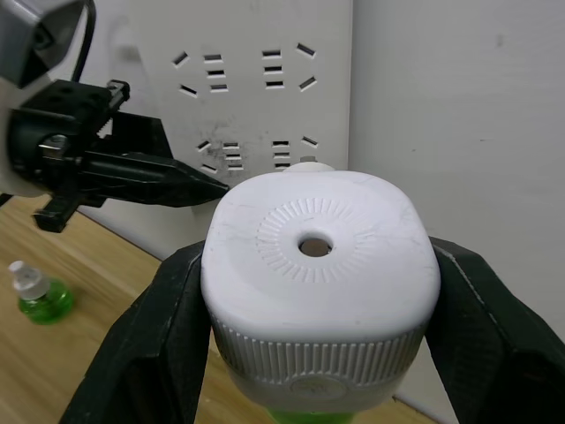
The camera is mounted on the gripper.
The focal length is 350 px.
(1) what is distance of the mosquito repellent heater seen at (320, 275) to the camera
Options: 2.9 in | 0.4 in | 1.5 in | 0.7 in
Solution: 2.9 in
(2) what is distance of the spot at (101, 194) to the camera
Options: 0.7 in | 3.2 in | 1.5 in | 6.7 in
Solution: 6.7 in
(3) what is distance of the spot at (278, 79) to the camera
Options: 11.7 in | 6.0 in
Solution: 6.0 in
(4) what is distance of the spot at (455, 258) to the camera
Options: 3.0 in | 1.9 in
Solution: 3.0 in
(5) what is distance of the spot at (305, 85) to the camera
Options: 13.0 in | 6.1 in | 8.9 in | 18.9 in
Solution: 6.1 in
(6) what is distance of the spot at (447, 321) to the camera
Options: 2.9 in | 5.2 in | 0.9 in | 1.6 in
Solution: 2.9 in
